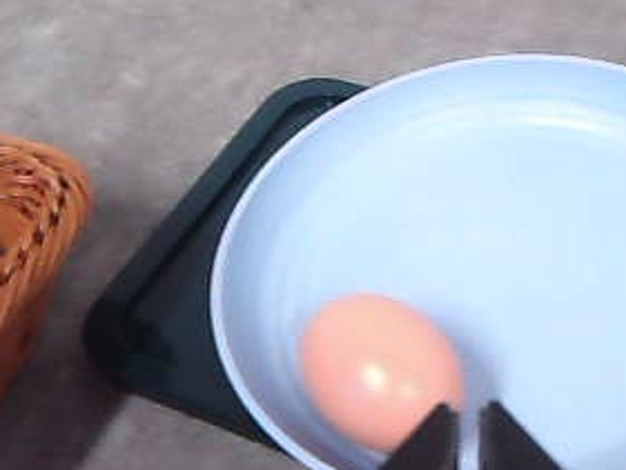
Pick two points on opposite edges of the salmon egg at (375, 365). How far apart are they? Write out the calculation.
Physical size ~ 4.3 cm
Edges: (314, 404), (437, 327)
Size in pixels = sqrt((437 - 314)**2 + (404 - 327)**2) = 145 px
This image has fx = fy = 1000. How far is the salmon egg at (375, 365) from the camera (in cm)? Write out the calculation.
Distance from the camera = focal length * physical size / size in pixels = 1000 * 4.3 / 145 = 29.7 cm
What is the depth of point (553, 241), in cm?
36.7
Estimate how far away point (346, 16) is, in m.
0.490
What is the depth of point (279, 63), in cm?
46.8
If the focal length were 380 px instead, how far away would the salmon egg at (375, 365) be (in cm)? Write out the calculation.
Distance from the camera = focal length * physical size / size in pixels = 380 * 4.3 / 145 = 11.3 cm
